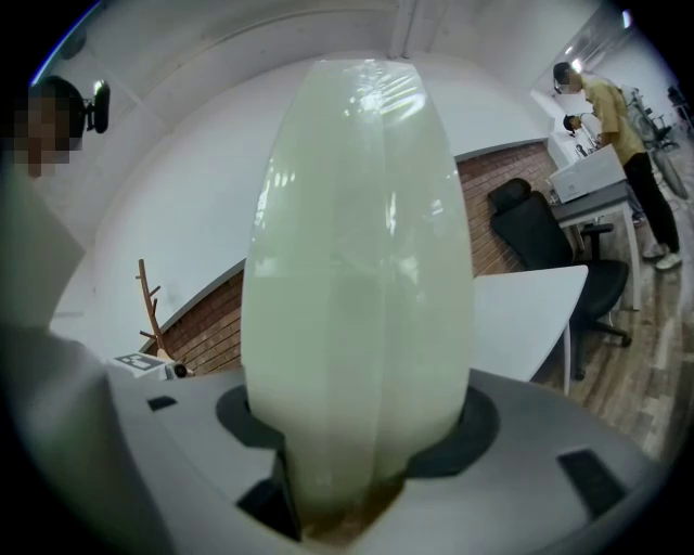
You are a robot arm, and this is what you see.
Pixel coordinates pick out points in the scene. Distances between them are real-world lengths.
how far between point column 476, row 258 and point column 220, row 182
151.2cm

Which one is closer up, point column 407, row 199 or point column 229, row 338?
point column 407, row 199

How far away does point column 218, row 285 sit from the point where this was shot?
72.0cm

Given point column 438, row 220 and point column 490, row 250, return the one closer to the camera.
point column 438, row 220

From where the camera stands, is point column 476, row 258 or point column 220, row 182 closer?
point column 220, row 182

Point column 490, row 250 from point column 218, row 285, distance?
160.5cm

